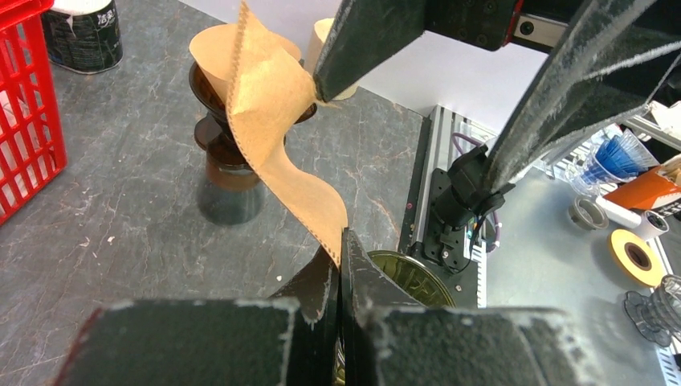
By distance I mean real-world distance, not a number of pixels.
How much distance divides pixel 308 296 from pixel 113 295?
0.394 meters

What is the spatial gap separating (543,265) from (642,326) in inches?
7.54

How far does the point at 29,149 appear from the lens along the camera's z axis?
13.82 inches

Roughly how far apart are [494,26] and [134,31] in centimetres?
67.1

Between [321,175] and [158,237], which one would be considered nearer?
[158,237]

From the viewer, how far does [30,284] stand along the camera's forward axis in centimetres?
35.6

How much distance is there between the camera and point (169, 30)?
641 millimetres

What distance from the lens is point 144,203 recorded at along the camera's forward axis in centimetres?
44.4

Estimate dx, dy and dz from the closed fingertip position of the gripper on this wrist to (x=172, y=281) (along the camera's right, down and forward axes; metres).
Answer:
(-0.201, 0.084, 0.253)

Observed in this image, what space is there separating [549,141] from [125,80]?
62.2 centimetres

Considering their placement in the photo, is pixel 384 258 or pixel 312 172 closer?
pixel 384 258

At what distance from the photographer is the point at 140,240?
1.367ft

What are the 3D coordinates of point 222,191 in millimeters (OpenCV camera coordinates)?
(-170, -3, 474)

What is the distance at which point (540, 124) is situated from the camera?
0.093 metres

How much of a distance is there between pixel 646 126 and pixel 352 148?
1064mm

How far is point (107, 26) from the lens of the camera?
493mm

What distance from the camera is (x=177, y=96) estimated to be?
56.1 cm

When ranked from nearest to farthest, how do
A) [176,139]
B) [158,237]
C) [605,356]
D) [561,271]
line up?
[158,237]
[176,139]
[605,356]
[561,271]

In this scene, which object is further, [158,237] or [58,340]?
[158,237]

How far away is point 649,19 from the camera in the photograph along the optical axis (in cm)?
10.8

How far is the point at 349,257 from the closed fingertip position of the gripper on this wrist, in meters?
0.042

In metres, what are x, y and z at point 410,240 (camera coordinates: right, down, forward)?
(0.104, 0.074, 0.558)

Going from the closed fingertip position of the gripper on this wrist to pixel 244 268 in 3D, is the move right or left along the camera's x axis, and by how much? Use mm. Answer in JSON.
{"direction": "left", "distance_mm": 128}

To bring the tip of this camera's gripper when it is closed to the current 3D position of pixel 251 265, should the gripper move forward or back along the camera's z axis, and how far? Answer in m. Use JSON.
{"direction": "forward", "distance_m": 0.297}

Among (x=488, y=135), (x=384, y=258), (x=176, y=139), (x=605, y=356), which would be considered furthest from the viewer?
(x=488, y=135)

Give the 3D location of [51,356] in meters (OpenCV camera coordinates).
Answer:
(-0.282, 0.156, 0.330)

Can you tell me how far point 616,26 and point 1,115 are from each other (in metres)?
0.429
